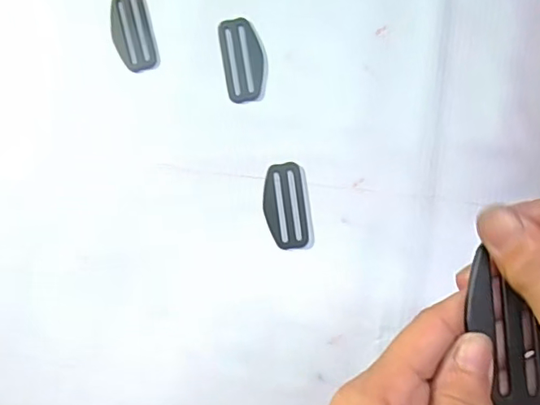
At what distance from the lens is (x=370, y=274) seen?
0.381 metres

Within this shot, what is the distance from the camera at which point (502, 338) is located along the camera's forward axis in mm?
198

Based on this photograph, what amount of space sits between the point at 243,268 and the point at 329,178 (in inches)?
3.47

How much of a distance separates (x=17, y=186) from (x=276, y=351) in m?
0.231

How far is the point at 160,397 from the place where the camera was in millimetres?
398

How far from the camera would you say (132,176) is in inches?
16.14

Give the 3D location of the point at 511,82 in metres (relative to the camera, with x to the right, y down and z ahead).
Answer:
(0.163, -0.081, 0.374)

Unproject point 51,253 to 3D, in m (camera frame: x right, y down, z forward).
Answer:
(-0.163, 0.038, 0.412)

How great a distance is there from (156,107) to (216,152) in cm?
5.7

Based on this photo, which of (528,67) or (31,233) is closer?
(528,67)

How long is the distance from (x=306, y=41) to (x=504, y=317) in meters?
0.258

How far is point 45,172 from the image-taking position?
42.0 centimetres

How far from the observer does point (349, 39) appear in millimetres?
390

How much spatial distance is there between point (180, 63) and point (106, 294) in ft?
0.590

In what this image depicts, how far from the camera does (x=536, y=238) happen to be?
0.615ft

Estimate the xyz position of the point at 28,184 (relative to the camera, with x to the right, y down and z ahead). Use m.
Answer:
(-0.183, -0.014, 0.420)

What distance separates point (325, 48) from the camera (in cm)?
39.3

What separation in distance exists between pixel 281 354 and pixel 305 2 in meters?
0.250

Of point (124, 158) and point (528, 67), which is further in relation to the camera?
point (124, 158)

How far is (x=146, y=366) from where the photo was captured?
0.401 meters
